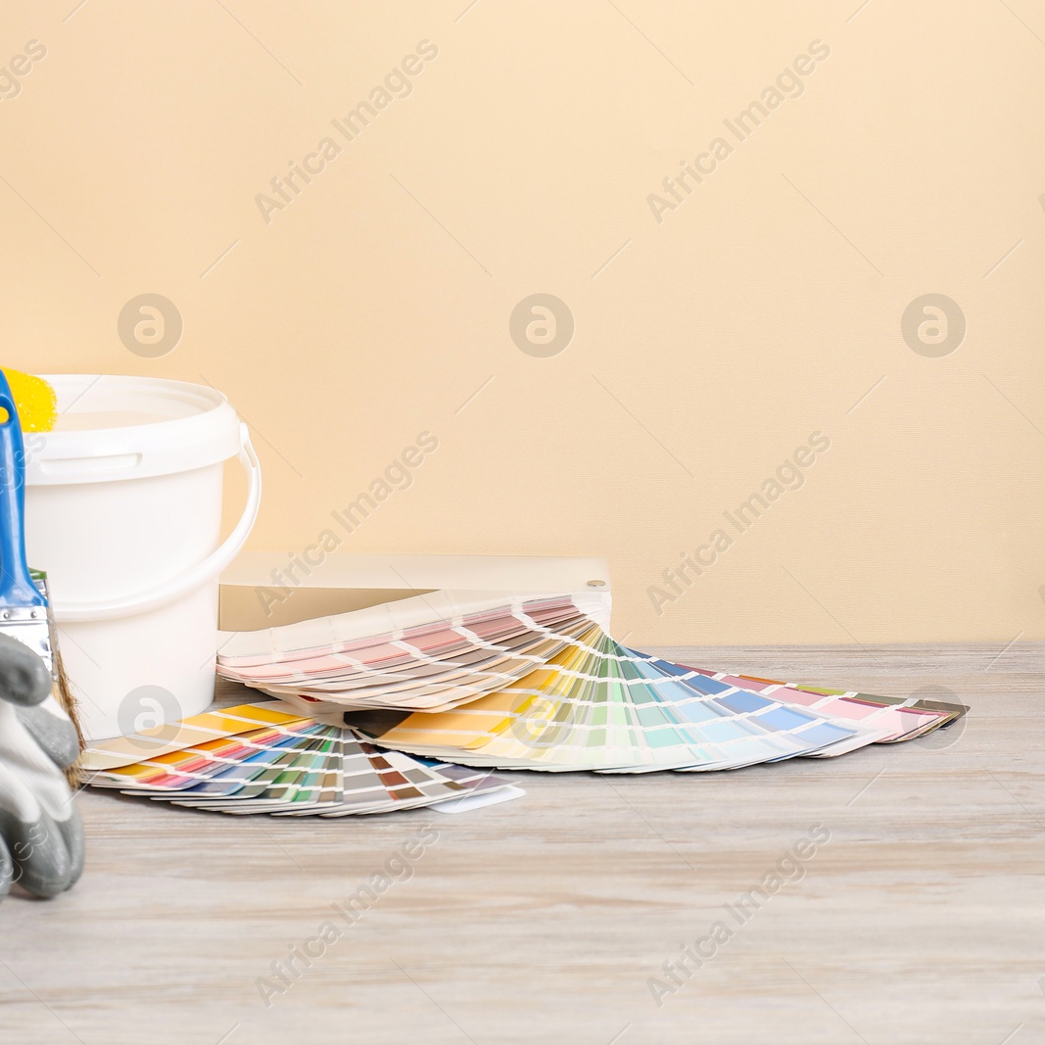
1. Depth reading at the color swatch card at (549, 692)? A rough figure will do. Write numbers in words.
Ninety-three centimetres
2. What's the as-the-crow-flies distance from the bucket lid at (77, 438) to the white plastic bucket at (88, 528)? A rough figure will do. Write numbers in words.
Five centimetres
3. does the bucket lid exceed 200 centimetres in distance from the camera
No
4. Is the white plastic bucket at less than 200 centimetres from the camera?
Yes
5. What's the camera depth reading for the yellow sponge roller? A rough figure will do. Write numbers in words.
Eighty-eight centimetres
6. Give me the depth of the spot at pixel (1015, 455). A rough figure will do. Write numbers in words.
One hundred eight centimetres
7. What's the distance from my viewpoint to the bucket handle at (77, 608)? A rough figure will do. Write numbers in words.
Eighty-nine centimetres
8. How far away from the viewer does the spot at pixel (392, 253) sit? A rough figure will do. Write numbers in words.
One hundred five centimetres
